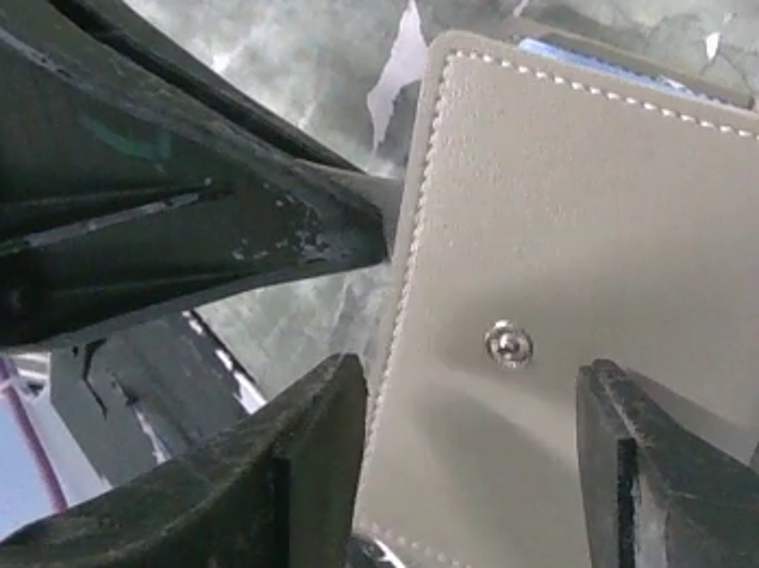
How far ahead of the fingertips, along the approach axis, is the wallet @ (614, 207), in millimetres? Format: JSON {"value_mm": 15}
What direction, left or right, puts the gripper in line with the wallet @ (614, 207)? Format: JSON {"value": "right"}
